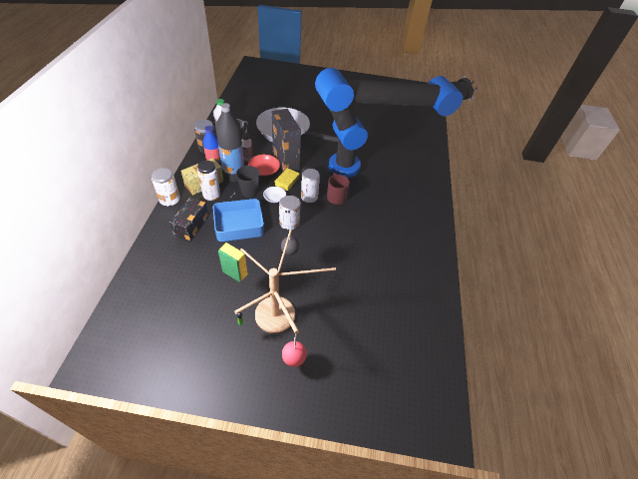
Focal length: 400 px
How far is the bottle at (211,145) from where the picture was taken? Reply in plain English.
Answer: The bottle at (211,145) has a depth from the camera of 150 centimeters.
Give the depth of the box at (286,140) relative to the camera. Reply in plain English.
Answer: The distance between the lens and the box at (286,140) is 150 centimeters.
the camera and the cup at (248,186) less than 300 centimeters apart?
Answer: yes
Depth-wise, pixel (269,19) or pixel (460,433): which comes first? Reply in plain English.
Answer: In this photo, of pixel (269,19) and pixel (460,433), the one closer to the camera is pixel (460,433).
